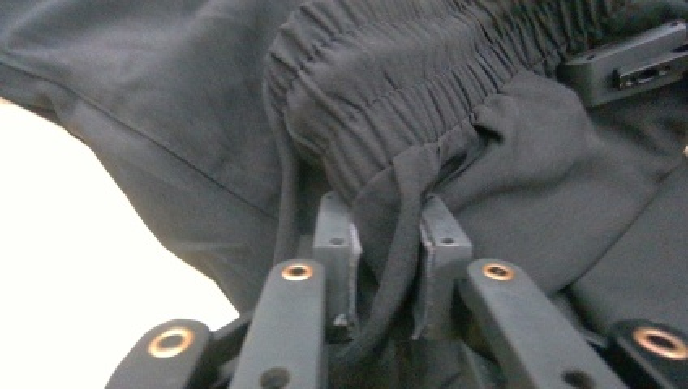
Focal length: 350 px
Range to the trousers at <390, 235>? Roughly 0.089 metres from the viewpoint.
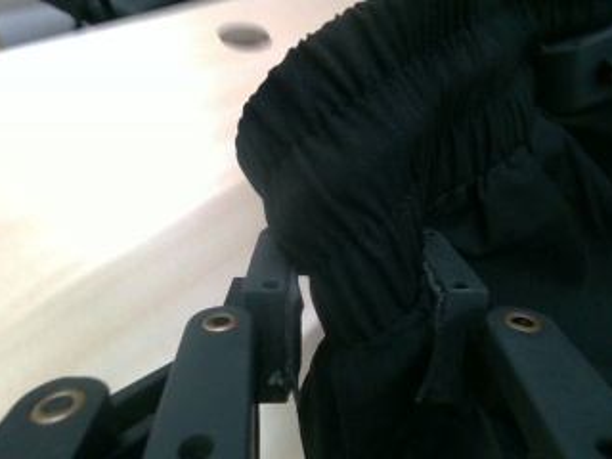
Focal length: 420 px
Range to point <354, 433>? Roughly 0.084 metres from the viewpoint.
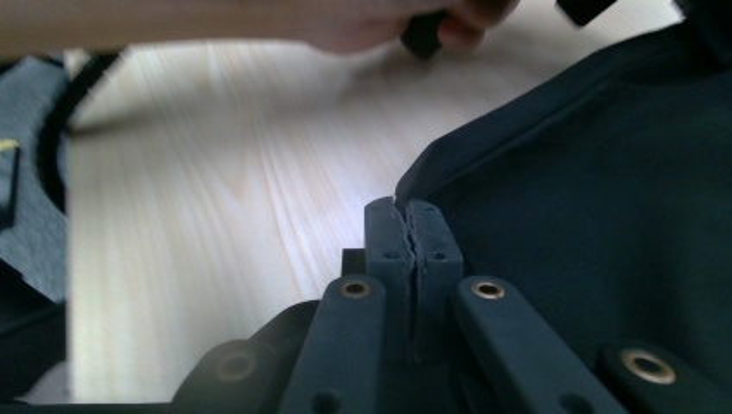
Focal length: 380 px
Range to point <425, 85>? Roughly 0.190 metres from the viewpoint.
